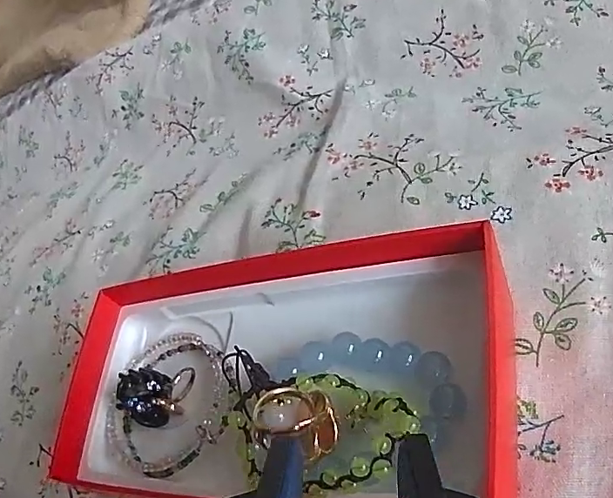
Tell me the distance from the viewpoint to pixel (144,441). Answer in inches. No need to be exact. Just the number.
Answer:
8
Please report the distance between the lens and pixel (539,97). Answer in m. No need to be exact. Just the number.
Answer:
0.29
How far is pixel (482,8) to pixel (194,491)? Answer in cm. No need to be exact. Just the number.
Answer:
34
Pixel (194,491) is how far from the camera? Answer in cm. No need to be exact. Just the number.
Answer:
17
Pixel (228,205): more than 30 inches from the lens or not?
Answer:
No
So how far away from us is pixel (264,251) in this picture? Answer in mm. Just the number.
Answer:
280
